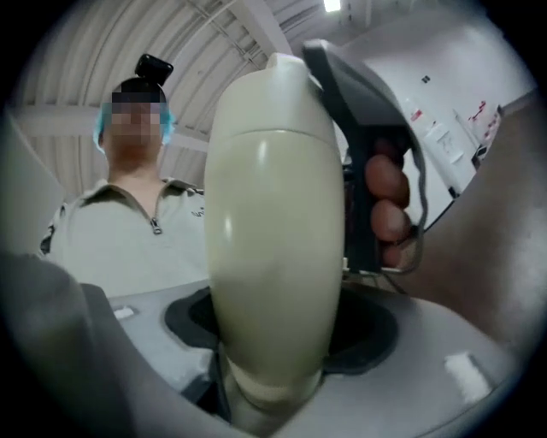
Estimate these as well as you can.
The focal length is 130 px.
**Estimate, in the real 3D scene, the distance from the spot at pixel 287,106 to the spot at pixel 253,302. I need it in m. Reply in plain English.**
They're about 0.092m apart.

**Report the depth value at the spot at pixel 318,204. I need it in m. Reply in plain English.**
Roughly 0.053m from the viewpoint.

**Let me know whether the spot at pixel 253,302 is farther from the camera than 0.07m. Write 1 for yes and 0 for no.**
0

**What's the camera's distance to the spot at pixel 238,240 (m)? Reply in plain English.**
Around 0.052m.

